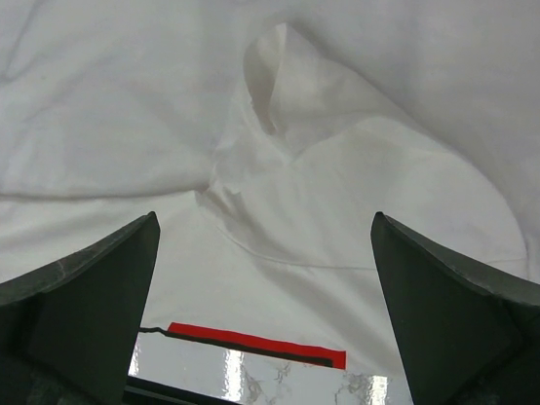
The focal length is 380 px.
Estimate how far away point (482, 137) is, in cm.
25.4
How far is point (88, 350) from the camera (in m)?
0.093
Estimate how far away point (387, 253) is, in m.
0.133
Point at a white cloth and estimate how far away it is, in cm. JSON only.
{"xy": [117, 100], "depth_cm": 31.6}
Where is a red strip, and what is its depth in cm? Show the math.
Pixel: (184, 329)
Edges: (169, 325), (345, 361)
Span in the image = sqrt((345 - 169)^2 + (361 - 325)^2) = 180 px
Physical span: about 16.1 cm
Depth = focal length * physical span / span in the image = 380 * 16.1 / 180 = 34.0 cm
